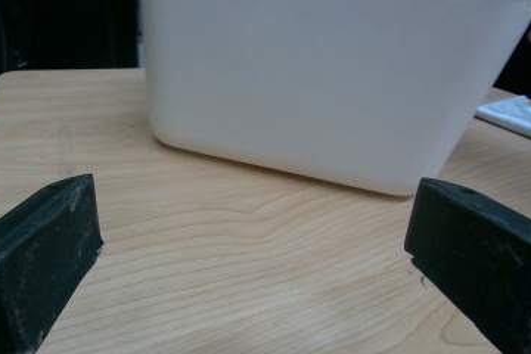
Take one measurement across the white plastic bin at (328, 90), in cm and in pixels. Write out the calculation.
True size ≈ 23.4 cm
Opposite edges: (149, 97), (483, 97)
Size in the image = 483 − 149 = 334 px
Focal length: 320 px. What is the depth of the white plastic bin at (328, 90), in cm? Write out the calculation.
Depth = focal length × true size / size in the image = 320 × 23.4 / 334 = 22.4 cm
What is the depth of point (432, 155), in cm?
23.0
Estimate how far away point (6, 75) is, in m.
0.432
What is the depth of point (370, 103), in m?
0.216
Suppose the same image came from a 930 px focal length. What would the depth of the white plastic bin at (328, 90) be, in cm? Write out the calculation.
Depth = focal length × true size / size in the image = 930 × 23.4 / 334 = 65.2 cm
